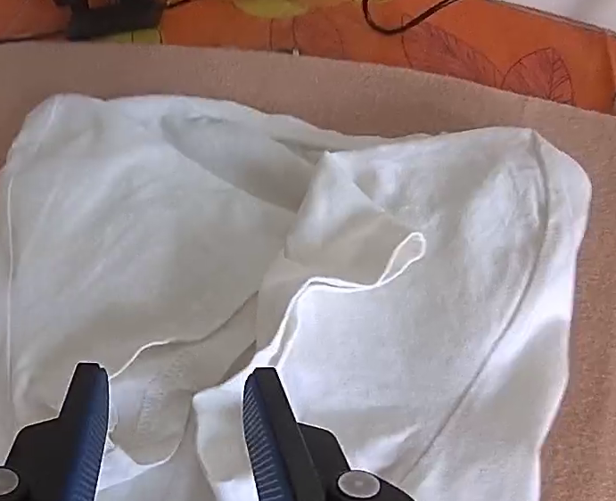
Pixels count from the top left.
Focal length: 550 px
Could you work out the distance between pixel x=69, y=372 and pixel x=46, y=22, in m? No need to be exact. 0.29 metres.
Could you work out the distance between pixel x=414, y=54 and pixel x=39, y=349, in m? No need to be exact. 0.24 metres.
Could you work out the distance between pixel x=37, y=464 and pixel x=152, y=239, in m? No need to be exact. 0.15 metres.
